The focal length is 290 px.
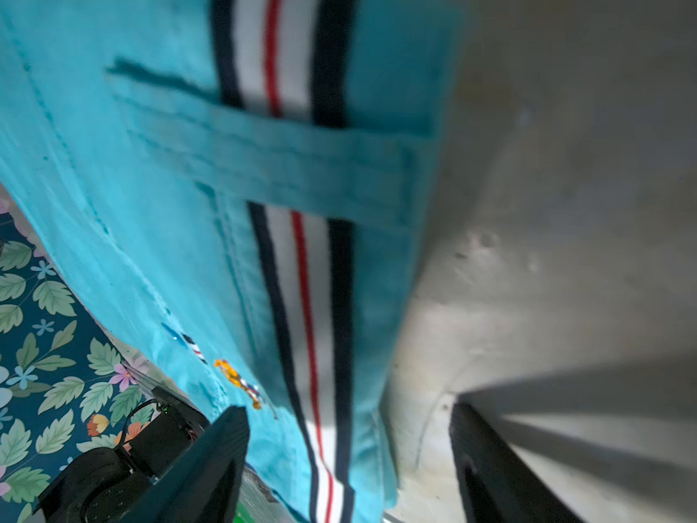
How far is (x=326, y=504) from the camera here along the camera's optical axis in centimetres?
13.8

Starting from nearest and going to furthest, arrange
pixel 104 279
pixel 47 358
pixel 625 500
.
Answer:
pixel 625 500 → pixel 104 279 → pixel 47 358

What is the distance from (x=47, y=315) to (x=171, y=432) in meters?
0.396

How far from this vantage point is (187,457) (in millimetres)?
70

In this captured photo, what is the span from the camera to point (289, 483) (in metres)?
0.151

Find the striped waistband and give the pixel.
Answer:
(309, 280)

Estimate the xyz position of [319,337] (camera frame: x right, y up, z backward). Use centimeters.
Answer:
(-0.9, -2.2, -9.2)

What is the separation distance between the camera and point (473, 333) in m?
0.073

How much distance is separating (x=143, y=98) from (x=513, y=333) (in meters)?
0.093

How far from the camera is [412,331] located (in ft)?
0.272

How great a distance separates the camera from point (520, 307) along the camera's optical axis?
63 millimetres

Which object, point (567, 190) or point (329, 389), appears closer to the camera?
point (567, 190)

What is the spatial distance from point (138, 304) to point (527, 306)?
7.50 inches

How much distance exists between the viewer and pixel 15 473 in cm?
49.6

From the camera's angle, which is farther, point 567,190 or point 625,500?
point 625,500

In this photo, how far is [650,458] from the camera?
66 mm

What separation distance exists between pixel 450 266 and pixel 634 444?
0.171ft

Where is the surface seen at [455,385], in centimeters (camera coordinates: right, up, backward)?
(3.1, -3.3, -8.6)
